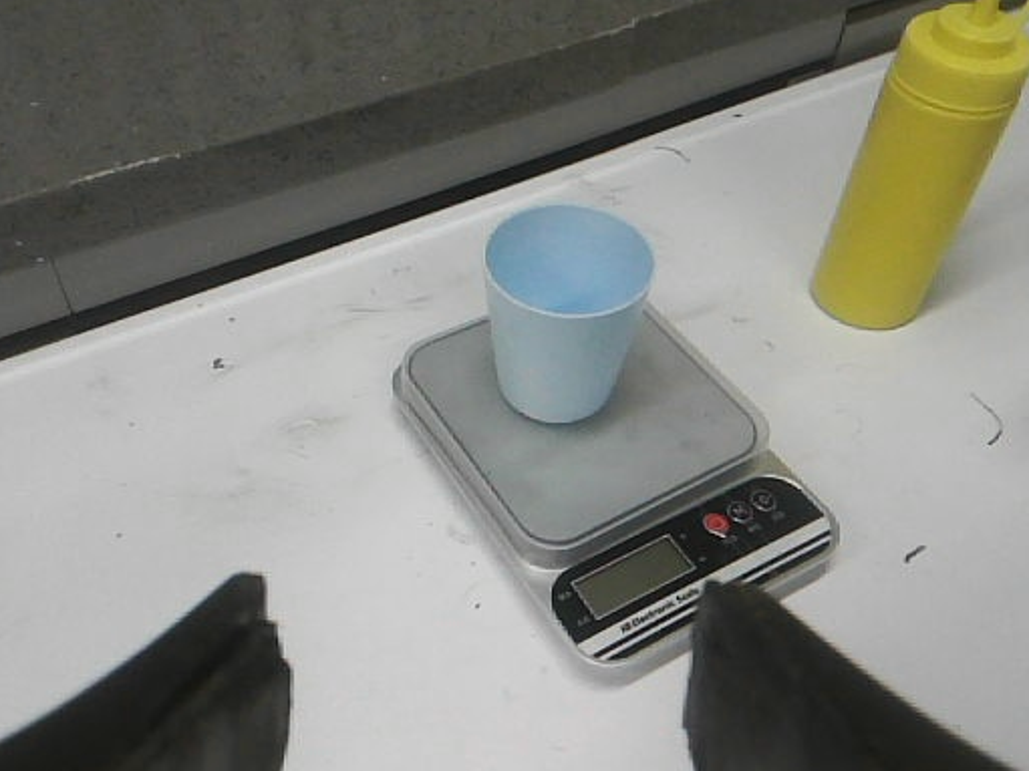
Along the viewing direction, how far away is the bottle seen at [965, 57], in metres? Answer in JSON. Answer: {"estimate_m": 0.459}
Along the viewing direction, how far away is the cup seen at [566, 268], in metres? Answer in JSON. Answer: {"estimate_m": 0.461}
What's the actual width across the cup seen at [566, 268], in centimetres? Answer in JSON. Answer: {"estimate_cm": 6.4}
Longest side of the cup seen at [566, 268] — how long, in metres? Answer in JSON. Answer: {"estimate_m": 0.099}
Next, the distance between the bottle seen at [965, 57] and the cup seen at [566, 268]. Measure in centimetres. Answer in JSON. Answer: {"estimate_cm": 20.7}
